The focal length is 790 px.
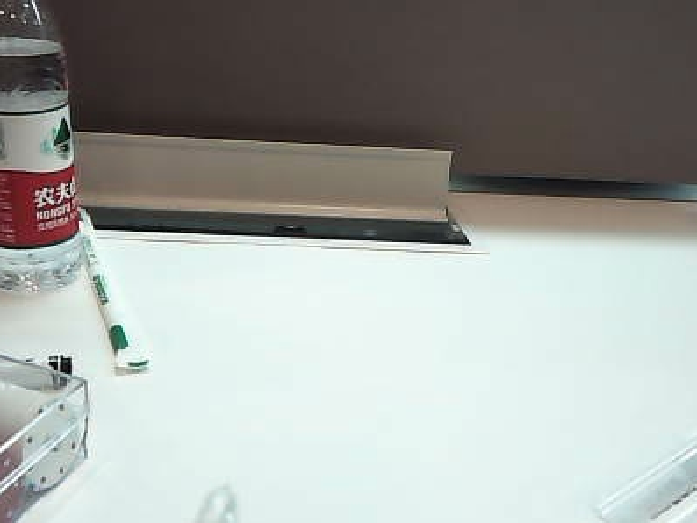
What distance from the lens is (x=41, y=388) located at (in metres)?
0.356

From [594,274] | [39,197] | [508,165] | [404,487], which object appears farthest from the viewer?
[508,165]

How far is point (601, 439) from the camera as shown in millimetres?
428

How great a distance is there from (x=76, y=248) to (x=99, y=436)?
191 millimetres

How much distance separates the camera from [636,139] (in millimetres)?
770

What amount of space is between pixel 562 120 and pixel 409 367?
1.233 feet

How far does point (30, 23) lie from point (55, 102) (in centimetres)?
4.8

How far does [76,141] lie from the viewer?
0.685 meters

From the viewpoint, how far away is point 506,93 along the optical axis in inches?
28.88

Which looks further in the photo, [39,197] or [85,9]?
[85,9]

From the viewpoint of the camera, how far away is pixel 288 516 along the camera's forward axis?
0.348 m

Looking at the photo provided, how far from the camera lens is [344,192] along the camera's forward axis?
72.8cm

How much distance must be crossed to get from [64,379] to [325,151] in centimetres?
40.0

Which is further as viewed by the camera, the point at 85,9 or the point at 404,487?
the point at 85,9

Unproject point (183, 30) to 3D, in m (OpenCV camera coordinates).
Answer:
(-0.141, -0.198, 0.674)

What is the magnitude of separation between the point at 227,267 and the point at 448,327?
0.170 metres

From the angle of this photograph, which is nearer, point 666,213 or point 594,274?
point 594,274

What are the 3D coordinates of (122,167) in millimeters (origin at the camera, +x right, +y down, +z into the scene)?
(-201, -84, 699)

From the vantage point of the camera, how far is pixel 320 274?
58.8cm

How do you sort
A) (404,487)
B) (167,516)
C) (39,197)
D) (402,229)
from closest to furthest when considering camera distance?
(167,516), (404,487), (39,197), (402,229)

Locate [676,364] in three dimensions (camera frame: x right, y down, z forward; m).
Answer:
(0.205, 0.064, 0.512)

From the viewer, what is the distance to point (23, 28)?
0.449 m

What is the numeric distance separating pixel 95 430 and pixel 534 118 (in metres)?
0.513
